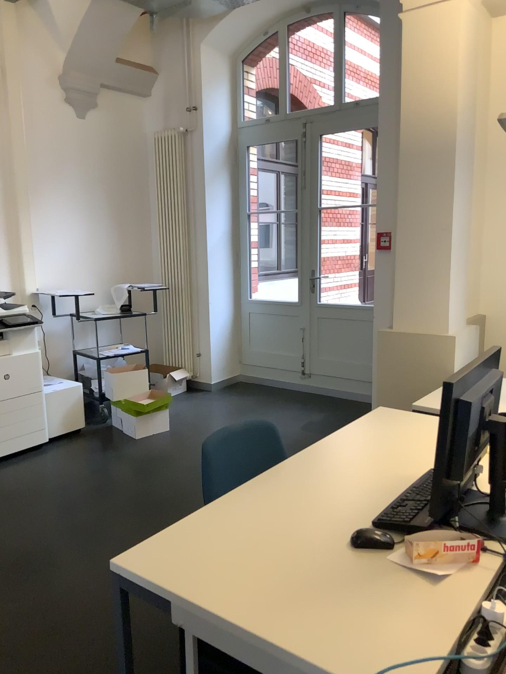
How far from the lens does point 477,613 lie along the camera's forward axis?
1192 millimetres

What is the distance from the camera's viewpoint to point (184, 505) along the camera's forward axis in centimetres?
330

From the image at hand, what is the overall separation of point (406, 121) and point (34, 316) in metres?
2.85

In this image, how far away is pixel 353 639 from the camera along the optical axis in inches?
43.7

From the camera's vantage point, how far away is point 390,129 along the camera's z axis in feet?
13.8

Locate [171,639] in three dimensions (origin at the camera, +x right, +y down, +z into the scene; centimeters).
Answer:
(-30, 117, 211)

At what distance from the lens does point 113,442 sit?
14.2 ft

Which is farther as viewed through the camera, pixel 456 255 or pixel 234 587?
pixel 456 255

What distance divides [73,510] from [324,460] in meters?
1.82

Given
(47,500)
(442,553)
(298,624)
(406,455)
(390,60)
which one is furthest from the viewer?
(390,60)

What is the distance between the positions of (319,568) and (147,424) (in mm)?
3226

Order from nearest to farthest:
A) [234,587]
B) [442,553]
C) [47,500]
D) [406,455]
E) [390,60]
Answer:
[234,587], [442,553], [406,455], [47,500], [390,60]

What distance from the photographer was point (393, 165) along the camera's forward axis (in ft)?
13.7

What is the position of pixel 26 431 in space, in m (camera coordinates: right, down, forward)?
(-1.66, 0.75, 4.13)

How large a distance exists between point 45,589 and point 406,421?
1744 millimetres

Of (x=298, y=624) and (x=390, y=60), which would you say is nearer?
(x=298, y=624)

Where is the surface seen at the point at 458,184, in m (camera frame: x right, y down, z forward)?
(1.24, -0.87, 3.36)

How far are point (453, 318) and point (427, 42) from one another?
1595mm

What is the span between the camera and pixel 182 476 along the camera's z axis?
3695 millimetres

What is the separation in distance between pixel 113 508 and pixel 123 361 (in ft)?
5.62

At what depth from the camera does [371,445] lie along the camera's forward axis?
85.0 inches

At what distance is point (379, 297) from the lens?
14.3ft

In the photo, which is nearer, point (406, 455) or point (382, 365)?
point (406, 455)
